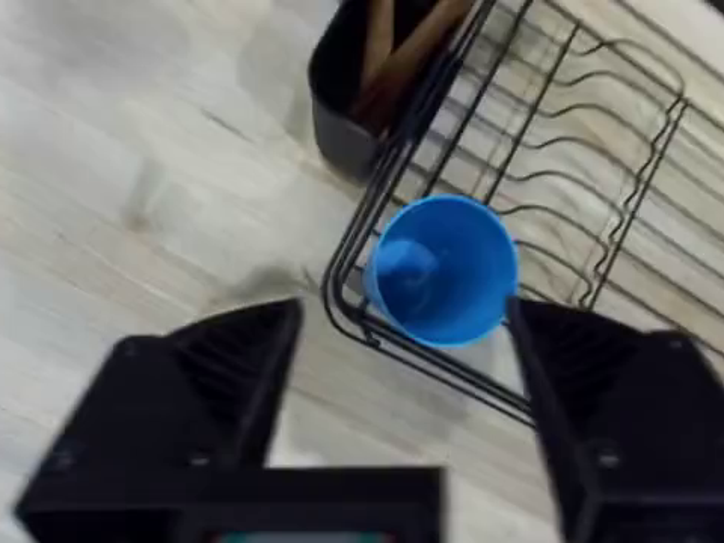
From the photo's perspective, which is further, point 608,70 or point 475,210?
point 608,70

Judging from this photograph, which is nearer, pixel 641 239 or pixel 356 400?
pixel 356 400

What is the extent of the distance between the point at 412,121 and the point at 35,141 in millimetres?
242

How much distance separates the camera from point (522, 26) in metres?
0.413

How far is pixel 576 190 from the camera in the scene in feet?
1.377

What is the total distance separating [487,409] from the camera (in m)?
0.403

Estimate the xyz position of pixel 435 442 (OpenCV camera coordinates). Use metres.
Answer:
(0.053, 0.123, 0.396)

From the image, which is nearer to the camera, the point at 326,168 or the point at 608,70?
the point at 326,168

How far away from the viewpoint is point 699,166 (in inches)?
17.28

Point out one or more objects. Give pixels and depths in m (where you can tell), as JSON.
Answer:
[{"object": "light blue cup", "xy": [439, 272], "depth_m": 0.382}, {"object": "black wire rack", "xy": [617, 196]}]

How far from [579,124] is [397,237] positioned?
181mm

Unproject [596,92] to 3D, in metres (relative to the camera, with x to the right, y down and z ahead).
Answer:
(0.186, -0.142, 0.424)

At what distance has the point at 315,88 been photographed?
0.848 feet

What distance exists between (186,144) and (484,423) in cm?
28.6

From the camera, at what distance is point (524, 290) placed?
0.410 meters

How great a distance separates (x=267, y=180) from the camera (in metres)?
0.379

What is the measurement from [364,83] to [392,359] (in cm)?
18.9

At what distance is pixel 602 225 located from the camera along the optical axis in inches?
16.66
